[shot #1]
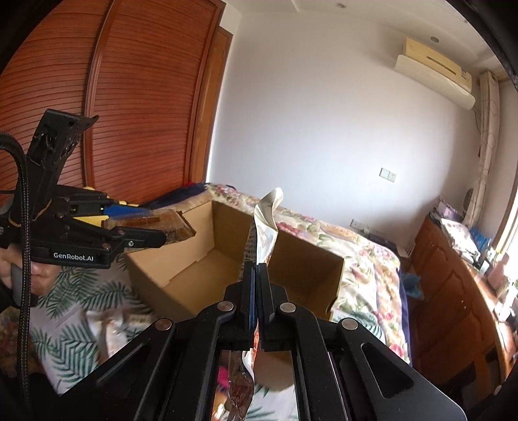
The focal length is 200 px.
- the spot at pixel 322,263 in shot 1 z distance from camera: 1.2 feet.
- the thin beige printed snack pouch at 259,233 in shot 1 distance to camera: 0.4 feet.
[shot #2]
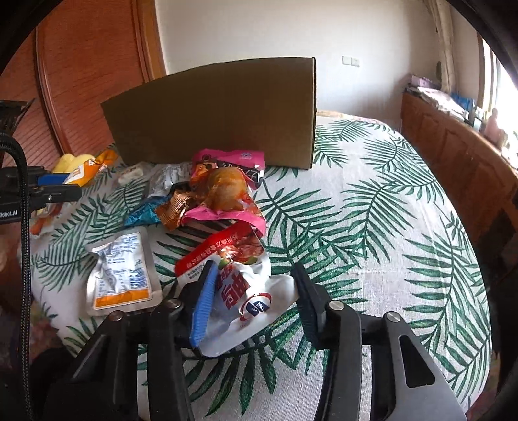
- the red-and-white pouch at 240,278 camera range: 0.3 feet.
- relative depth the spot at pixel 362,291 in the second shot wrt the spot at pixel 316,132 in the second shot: -0.6 feet.
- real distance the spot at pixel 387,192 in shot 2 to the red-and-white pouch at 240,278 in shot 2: 0.6 feet.
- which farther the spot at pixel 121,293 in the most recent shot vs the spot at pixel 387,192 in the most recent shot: The spot at pixel 387,192 in the most recent shot.
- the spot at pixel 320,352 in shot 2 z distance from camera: 0.3 feet.
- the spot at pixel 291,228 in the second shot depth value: 0.5 feet.
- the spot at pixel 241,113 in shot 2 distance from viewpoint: 0.6 feet.
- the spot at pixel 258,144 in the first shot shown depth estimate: 6.7 feet.
